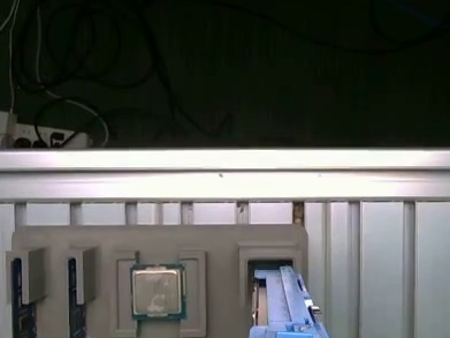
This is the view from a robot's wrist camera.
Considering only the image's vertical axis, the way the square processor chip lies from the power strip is down.
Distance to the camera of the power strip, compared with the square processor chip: farther.
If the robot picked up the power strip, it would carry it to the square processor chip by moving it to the right in the frame.
